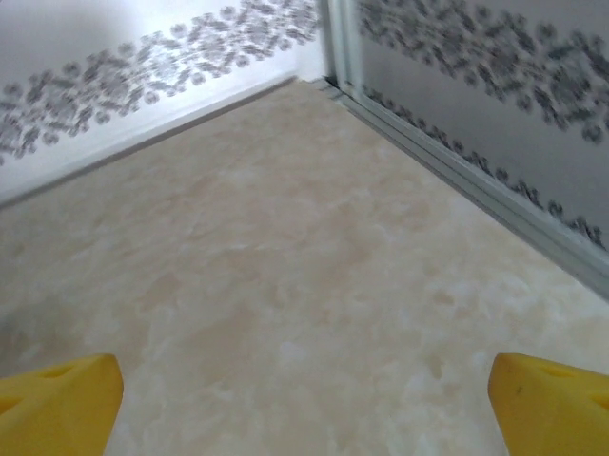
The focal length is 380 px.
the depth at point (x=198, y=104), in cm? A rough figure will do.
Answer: 47 centimeters
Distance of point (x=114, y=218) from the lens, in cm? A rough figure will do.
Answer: 37 centimeters
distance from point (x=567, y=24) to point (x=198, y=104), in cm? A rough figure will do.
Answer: 38 centimeters
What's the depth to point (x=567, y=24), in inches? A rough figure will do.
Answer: 10 inches
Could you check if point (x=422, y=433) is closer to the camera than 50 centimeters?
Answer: yep
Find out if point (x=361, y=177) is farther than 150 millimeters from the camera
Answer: yep
